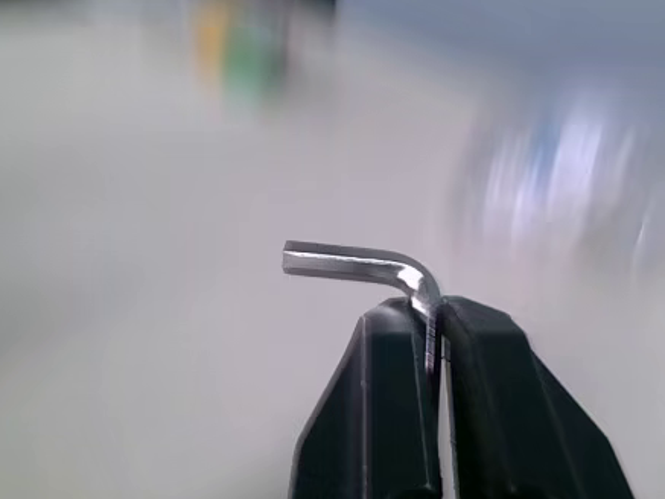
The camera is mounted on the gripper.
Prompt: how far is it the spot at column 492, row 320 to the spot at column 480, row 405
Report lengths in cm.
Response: 1.8 cm.

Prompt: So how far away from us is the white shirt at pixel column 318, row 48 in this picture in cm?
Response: There isn't a white shirt in this view.

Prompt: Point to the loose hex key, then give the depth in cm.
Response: column 353, row 259, 10.3 cm

